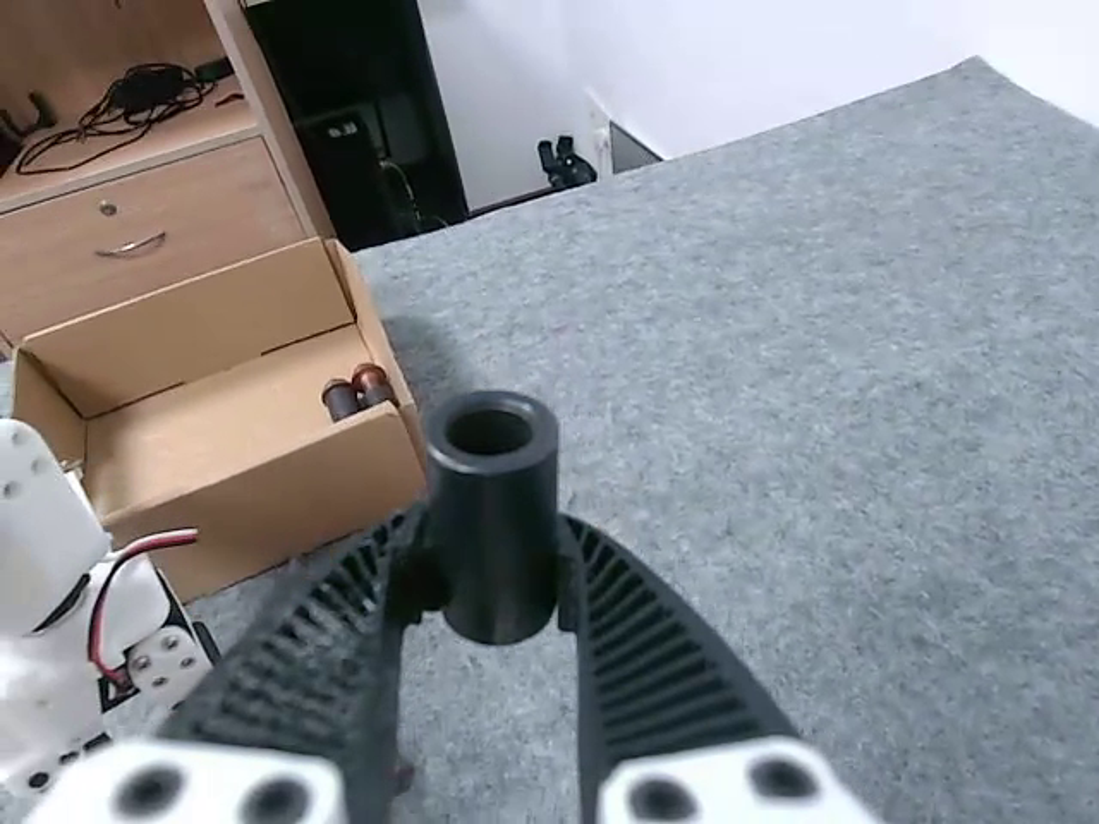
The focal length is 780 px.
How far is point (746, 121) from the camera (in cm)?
102.1
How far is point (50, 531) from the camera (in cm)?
23.2
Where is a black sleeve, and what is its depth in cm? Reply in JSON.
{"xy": [493, 490], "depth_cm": 11.1}
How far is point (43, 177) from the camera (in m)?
1.132
